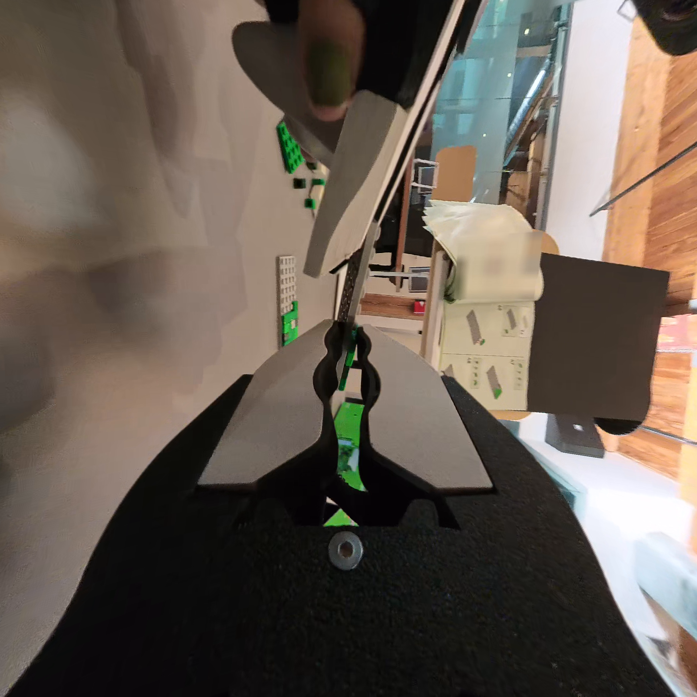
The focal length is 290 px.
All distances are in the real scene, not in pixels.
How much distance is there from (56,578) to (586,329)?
2.290 ft

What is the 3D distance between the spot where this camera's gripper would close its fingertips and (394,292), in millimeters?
3777

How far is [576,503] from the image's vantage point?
94.86 inches

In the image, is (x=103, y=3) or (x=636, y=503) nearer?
(x=103, y=3)

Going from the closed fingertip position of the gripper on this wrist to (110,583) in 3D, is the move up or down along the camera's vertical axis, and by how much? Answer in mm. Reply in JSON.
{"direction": "down", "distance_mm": 48}

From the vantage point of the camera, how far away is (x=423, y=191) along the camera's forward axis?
186.5cm

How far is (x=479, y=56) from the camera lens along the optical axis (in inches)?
153.19

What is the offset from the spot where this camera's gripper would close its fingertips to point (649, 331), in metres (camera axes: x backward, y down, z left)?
(-0.407, -0.022, -0.567)

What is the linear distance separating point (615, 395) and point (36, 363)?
0.759 m

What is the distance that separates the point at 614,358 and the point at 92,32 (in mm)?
742

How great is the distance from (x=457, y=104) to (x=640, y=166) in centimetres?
231.2

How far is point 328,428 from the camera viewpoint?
0.076 m

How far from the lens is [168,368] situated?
13.7cm

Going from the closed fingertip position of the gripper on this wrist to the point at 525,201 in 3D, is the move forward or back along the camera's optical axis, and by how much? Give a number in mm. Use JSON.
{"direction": "forward", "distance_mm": 4046}

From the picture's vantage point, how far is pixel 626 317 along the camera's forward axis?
54.3 cm

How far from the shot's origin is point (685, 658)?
2.163 m

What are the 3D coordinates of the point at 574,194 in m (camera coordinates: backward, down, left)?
(-3.539, -1.865, -2.735)

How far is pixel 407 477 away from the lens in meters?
0.065

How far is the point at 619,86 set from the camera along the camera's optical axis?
340.6 centimetres

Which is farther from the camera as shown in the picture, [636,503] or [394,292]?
[394,292]

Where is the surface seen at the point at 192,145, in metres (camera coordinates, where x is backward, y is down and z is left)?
(-0.135, -0.094, 0.072)

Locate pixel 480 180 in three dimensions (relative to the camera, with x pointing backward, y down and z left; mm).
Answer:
(-3921, -2256, -1769)

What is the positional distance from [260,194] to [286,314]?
9.5 cm

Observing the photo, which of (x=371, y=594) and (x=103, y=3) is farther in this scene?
(x=103, y=3)

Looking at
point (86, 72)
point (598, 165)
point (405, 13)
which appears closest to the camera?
point (405, 13)

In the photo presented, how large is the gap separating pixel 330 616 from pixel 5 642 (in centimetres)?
11.7

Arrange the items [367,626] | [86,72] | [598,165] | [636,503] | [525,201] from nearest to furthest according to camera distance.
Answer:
[367,626], [86,72], [636,503], [598,165], [525,201]
